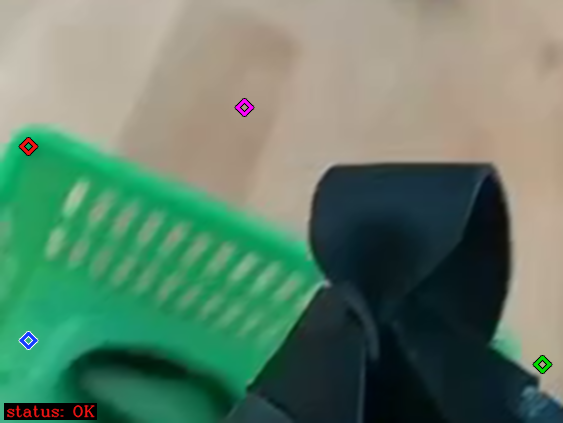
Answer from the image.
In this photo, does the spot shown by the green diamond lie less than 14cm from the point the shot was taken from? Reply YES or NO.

NO

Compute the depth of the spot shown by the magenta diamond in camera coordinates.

29.4cm

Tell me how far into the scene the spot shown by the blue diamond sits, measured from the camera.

22.9cm

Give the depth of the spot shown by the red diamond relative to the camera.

19.2cm

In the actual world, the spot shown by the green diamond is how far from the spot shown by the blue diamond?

18.6cm

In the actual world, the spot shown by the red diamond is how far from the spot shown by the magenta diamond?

11.5cm

